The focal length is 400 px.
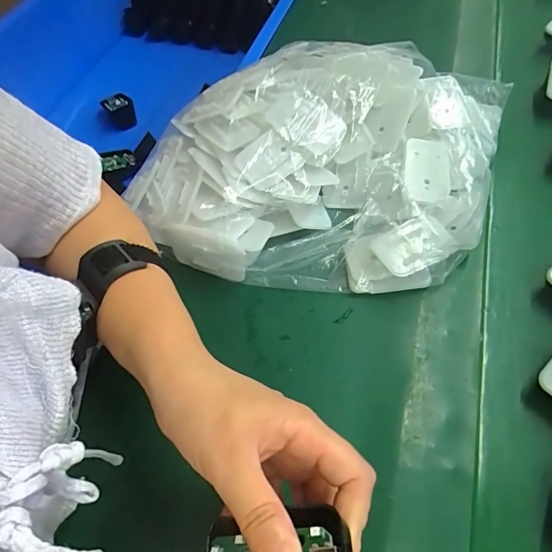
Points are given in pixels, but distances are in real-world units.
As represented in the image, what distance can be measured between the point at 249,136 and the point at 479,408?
0.974 feet

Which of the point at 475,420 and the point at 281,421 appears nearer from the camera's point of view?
the point at 281,421

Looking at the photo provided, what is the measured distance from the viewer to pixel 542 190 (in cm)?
39.7

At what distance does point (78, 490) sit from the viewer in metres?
0.197

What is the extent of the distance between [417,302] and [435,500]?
145 millimetres

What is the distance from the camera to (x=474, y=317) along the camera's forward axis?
319mm

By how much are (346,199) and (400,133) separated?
0.257 ft

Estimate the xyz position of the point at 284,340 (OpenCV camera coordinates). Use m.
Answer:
(0.007, 0.053, 0.326)

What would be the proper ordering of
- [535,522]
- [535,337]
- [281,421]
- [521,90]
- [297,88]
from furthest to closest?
[521,90]
[297,88]
[535,337]
[535,522]
[281,421]

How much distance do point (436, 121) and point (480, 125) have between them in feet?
0.139

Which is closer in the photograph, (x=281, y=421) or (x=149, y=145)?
(x=281, y=421)

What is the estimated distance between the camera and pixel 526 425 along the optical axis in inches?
11.21

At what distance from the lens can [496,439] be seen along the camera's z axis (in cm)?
28.2

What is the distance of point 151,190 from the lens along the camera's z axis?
0.378 m

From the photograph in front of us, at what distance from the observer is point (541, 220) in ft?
1.266

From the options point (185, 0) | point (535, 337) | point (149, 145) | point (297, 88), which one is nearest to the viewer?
point (535, 337)

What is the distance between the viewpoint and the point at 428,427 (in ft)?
0.919

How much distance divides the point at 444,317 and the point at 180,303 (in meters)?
0.210

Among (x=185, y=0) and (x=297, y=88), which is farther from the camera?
(x=185, y=0)

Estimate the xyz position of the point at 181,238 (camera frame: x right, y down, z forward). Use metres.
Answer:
(-0.082, -0.033, 0.345)

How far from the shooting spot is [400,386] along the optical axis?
11.57 inches

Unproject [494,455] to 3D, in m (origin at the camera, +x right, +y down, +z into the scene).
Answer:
(0.153, 0.125, 0.277)

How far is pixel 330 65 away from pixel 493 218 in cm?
21.2
